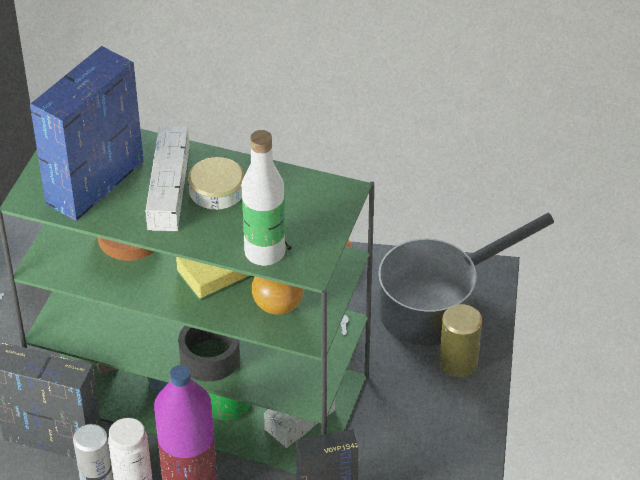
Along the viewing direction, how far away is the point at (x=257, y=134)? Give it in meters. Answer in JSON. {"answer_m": 2.54}
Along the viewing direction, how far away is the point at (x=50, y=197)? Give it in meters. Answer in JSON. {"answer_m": 2.75}
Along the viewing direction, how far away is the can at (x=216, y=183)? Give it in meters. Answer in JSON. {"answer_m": 2.75}
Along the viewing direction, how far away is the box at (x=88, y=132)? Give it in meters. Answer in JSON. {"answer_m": 2.67}
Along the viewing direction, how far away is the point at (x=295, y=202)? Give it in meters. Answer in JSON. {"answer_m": 2.77}
